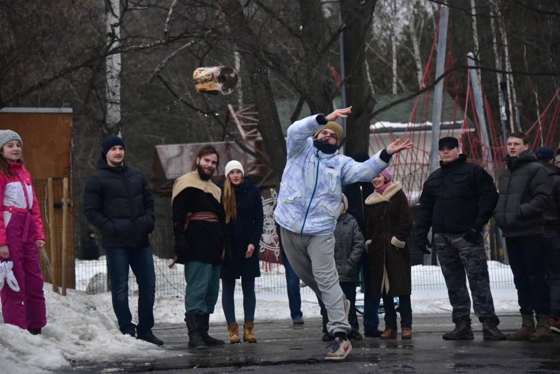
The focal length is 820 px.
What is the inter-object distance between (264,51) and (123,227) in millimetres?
5979

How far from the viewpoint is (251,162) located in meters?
18.7

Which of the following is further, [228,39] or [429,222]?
[228,39]

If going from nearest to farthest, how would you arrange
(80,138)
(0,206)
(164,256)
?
(0,206), (164,256), (80,138)

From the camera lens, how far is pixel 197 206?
26.5 ft

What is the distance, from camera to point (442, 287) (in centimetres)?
1391

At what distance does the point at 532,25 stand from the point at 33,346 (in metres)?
8.96

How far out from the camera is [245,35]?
43.1ft

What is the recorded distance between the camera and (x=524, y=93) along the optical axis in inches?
1236

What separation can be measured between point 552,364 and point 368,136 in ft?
31.6

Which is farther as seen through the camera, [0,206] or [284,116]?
[284,116]

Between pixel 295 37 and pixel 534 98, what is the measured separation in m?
16.6

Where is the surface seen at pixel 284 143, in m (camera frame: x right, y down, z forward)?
(0.08, -0.80, 14.98)

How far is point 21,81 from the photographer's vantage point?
1347 centimetres

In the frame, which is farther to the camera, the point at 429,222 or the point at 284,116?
the point at 284,116

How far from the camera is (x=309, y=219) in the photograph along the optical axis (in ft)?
22.3

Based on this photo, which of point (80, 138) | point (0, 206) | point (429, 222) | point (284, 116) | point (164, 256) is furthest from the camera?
point (80, 138)

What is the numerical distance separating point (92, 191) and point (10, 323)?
1730 mm

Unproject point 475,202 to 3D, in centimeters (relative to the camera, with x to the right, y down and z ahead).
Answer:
(193, 15, 808)

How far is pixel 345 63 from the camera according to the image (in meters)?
15.5

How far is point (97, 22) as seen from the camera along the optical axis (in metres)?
14.8

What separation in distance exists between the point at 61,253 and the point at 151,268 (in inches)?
186

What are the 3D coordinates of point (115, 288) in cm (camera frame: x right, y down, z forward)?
(-164, 102, 818)
